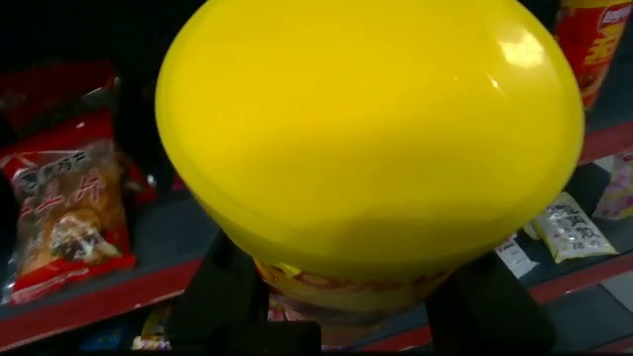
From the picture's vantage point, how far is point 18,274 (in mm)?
456

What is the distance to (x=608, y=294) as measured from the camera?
3.516 ft

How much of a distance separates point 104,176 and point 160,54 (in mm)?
239

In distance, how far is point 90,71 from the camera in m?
0.552

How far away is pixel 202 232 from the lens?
1.526 feet

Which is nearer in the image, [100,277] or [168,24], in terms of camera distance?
[100,277]

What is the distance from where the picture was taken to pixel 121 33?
1.791 ft

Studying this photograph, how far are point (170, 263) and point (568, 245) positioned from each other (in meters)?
0.840

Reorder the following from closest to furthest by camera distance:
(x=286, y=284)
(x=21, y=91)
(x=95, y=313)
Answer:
(x=286, y=284), (x=95, y=313), (x=21, y=91)

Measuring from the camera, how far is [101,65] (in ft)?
1.819

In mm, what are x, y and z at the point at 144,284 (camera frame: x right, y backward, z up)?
(-235, -431, -136)

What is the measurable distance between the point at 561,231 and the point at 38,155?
1.070m

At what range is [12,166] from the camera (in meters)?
0.501

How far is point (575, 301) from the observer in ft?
3.480

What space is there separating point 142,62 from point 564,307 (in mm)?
1366

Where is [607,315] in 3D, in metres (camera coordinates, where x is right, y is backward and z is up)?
(0.903, -1.019, -0.417)

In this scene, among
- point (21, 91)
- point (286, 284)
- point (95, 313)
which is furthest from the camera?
point (21, 91)

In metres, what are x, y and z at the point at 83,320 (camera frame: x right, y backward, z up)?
(-0.322, -0.436, -0.188)

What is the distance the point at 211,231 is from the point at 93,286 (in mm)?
173

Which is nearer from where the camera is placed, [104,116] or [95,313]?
[95,313]

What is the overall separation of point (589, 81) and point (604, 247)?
517 mm

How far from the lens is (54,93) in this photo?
0.551m

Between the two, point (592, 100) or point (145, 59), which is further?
point (145, 59)
